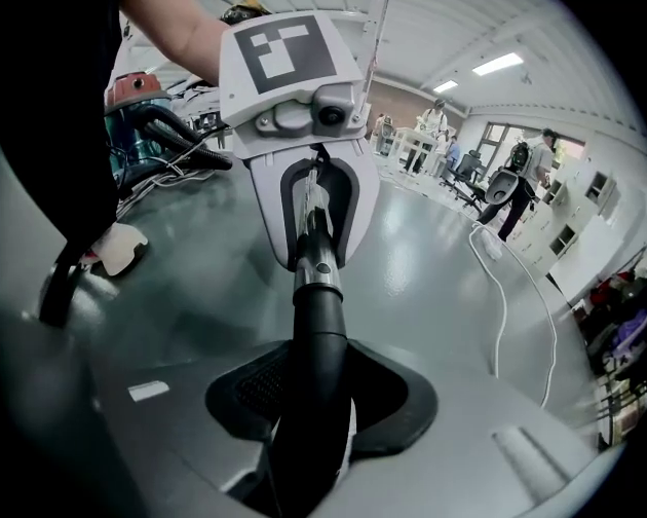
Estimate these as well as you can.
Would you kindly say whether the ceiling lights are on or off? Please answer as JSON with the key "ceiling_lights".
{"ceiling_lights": "on"}

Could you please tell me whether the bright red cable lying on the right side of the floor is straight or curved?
It's curved, but white, not red

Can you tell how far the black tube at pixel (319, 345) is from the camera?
~8.9 cm

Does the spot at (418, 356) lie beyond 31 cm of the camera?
no

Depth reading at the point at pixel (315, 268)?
~11.5 cm

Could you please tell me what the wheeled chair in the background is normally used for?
Sitting on

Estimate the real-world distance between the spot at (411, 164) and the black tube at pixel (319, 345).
~385.8 cm

